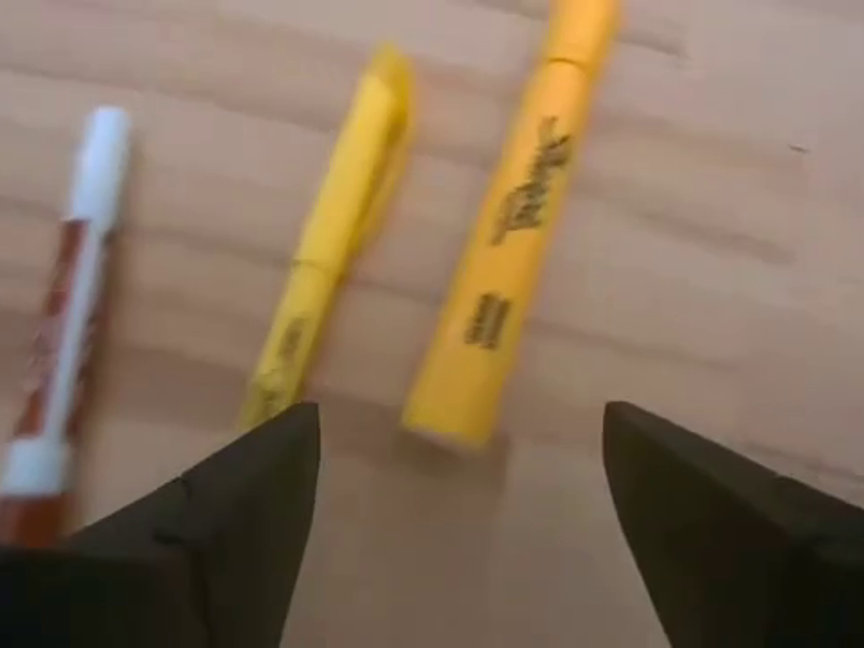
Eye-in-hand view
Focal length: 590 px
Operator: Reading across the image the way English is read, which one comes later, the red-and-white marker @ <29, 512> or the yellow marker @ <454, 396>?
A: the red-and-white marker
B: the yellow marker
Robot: B
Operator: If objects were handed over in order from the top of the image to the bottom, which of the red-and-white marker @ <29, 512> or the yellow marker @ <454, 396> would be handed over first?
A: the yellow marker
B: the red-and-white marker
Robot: A
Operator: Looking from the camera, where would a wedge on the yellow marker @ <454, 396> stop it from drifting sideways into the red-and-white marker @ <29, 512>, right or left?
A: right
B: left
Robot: B
